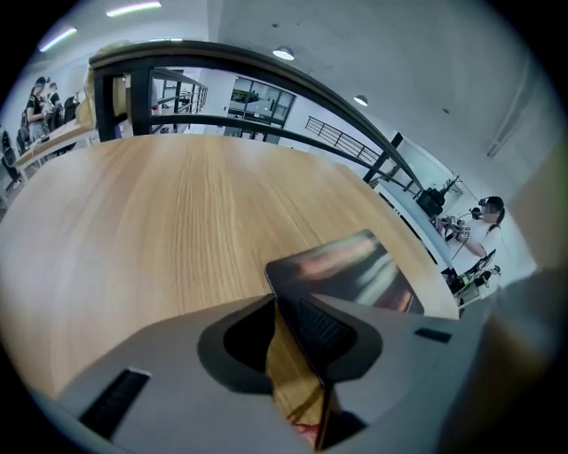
point x=317, y=145 depth value: 61.1 cm
line length point x=208, y=242 to point x=317, y=145: 70.3 cm
depth at point x=311, y=107: 486.0 cm
point x=180, y=280 → point x=196, y=230 length: 5.2 cm
depth of point x=287, y=175: 26.9 cm
deeper object, point x=375, y=243 vs point x=208, y=242: point x=375, y=243
